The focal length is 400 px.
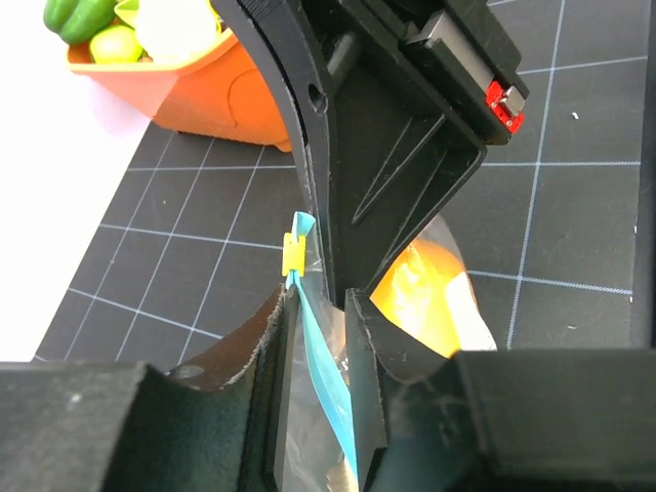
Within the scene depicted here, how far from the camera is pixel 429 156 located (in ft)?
0.501

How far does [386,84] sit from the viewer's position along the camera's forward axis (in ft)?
0.438

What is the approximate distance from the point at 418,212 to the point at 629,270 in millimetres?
217

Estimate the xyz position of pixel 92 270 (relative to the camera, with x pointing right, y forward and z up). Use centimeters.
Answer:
(-35.5, 59.9, -3.3)

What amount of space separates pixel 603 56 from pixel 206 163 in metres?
0.473

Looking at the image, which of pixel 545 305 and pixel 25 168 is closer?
pixel 545 305

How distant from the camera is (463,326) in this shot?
16.3 centimetres

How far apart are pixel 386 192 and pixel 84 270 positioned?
0.610 meters

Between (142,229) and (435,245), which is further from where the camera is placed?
(142,229)

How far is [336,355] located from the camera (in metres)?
0.155

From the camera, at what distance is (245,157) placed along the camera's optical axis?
1.750 feet

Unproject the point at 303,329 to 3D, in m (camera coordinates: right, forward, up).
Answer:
(-0.009, 0.152, -0.031)

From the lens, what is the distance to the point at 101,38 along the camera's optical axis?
517 mm

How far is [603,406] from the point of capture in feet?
0.104

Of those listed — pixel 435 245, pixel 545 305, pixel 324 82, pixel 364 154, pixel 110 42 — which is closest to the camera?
pixel 324 82

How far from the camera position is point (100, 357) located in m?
0.508

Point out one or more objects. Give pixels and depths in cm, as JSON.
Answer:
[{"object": "teal zipper", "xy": [323, 369], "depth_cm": 14.8}, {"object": "orange food", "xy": [420, 297], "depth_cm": 16.4}]

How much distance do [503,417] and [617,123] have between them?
0.384 m
